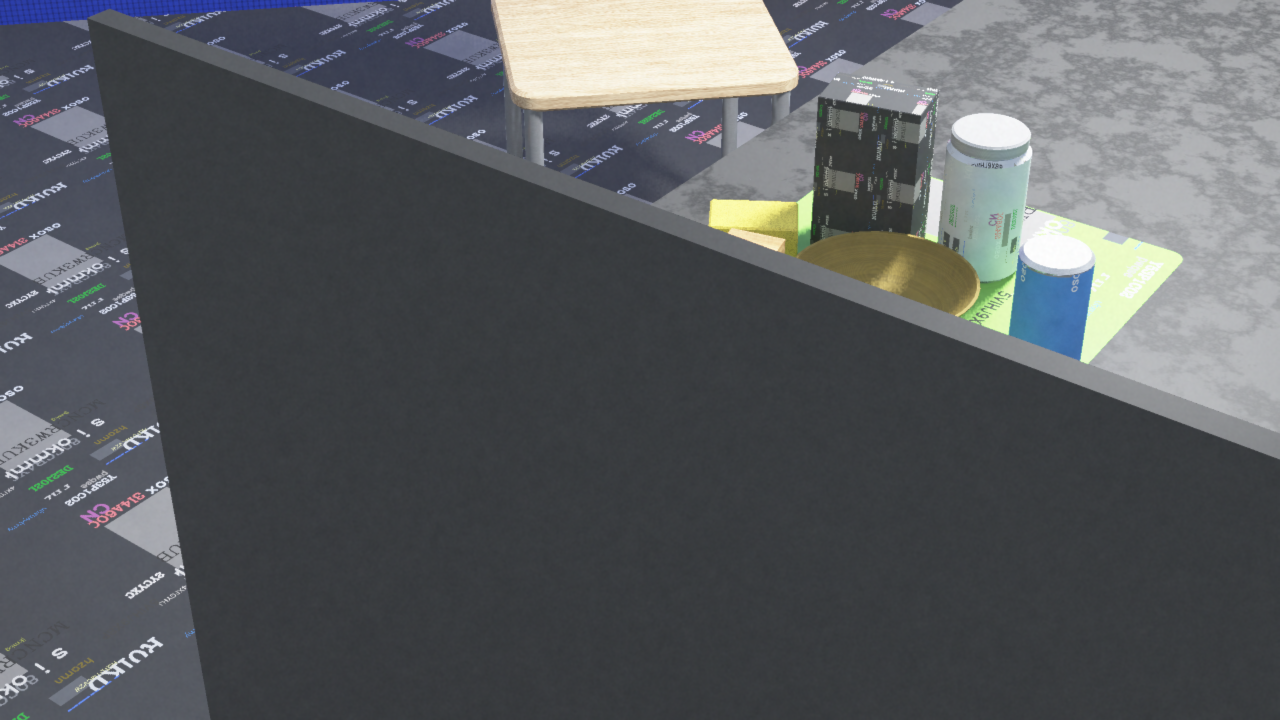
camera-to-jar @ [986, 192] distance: 1.77 m
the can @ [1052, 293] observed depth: 1.63 m
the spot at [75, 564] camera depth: 2.63 m
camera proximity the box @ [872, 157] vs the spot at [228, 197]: the spot at [228, 197]
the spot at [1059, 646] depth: 1.02 m
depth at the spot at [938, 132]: 2.10 m
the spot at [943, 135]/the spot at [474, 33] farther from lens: the spot at [474, 33]
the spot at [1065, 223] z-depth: 1.93 m
